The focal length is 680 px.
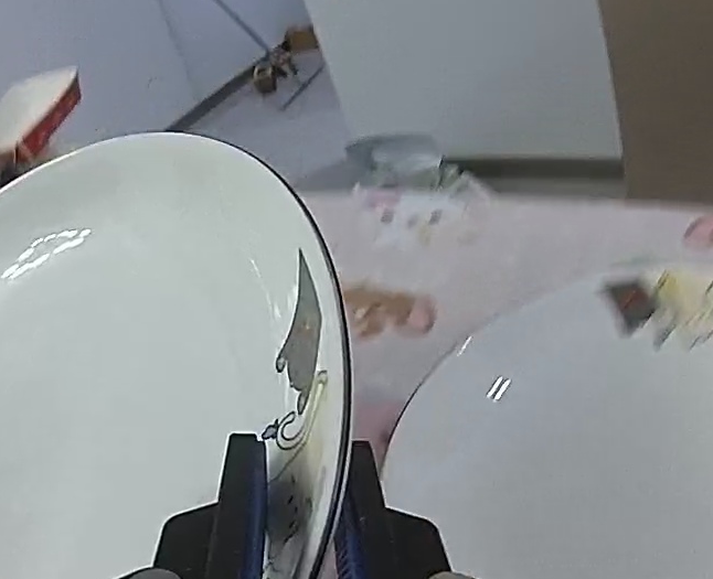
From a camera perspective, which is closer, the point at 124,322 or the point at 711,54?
the point at 124,322

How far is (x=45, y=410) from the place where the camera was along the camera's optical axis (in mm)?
175

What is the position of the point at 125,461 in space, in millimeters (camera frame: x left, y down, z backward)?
(56, 43, -156)

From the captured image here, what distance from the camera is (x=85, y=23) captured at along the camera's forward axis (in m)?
2.523

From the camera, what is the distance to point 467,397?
10.50 inches

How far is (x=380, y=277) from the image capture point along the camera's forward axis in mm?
389

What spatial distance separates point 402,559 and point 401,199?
0.383m

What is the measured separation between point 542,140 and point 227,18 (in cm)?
196.7

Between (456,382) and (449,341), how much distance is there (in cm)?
6.1

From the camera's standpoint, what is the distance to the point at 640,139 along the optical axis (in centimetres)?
108.8

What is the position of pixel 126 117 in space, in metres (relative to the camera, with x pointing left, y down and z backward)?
(0.994, -0.755, -2.777)

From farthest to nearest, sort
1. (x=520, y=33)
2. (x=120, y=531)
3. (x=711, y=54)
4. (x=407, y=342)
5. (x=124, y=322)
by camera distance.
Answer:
(x=520, y=33) > (x=711, y=54) > (x=407, y=342) > (x=124, y=322) > (x=120, y=531)

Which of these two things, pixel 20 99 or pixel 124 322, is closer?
pixel 124 322

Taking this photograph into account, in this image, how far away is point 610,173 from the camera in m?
1.724

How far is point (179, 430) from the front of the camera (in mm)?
151

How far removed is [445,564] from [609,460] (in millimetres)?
179

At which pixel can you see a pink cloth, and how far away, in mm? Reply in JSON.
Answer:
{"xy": [511, 253], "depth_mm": 372}

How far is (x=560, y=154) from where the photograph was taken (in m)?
1.776
